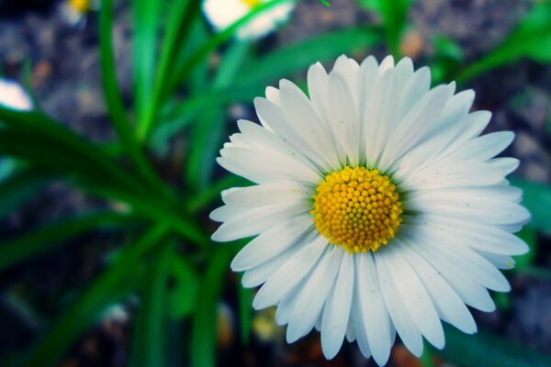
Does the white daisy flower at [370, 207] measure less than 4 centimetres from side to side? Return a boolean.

True

